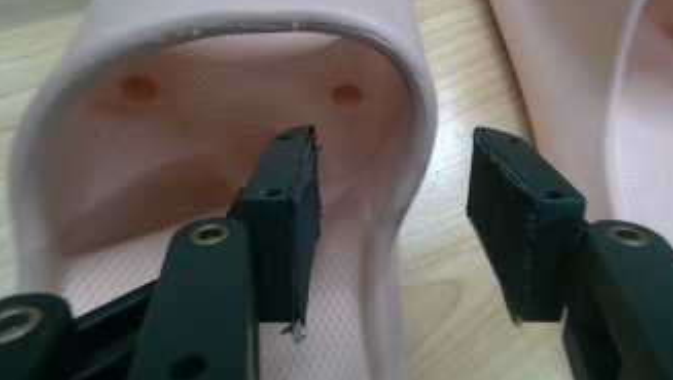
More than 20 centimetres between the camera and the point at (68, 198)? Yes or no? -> no
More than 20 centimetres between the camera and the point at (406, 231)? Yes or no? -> no
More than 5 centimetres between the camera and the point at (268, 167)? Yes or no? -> yes
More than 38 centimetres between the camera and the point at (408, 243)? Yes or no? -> no
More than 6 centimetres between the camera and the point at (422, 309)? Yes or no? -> yes
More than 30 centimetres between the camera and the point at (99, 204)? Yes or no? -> no
